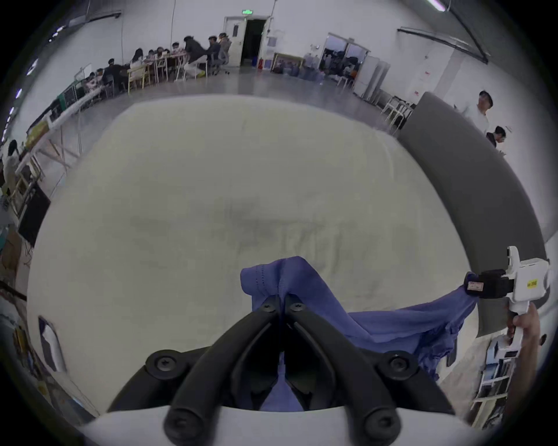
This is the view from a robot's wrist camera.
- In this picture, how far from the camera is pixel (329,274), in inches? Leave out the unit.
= 13.1
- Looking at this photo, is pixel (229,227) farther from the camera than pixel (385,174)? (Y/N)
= N.
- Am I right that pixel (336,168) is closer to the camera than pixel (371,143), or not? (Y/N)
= Y.
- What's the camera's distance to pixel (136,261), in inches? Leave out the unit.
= 10.1
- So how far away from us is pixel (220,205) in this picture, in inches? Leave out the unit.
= 14.3
